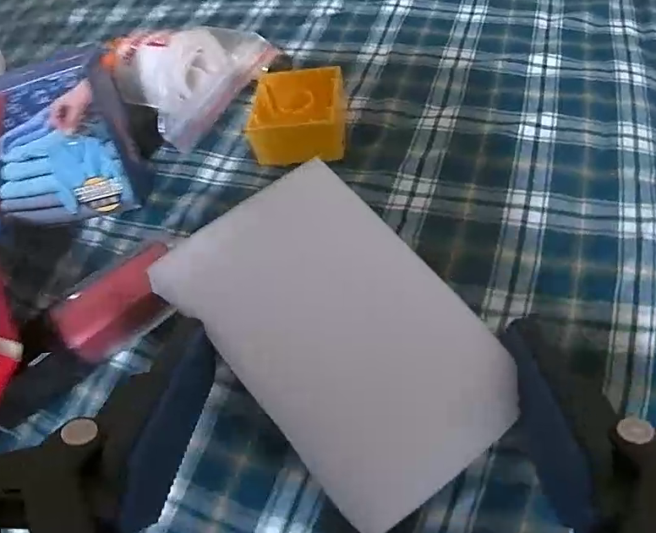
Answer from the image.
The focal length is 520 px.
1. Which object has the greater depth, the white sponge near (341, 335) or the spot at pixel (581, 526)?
the white sponge near (341, 335)
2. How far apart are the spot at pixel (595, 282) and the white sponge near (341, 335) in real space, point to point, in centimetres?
8 cm
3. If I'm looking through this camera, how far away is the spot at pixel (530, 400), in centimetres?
10 cm
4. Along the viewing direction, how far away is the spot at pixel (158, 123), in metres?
0.19 m
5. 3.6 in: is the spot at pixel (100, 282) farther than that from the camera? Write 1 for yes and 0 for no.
1
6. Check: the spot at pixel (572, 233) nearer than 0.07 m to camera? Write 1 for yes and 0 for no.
0
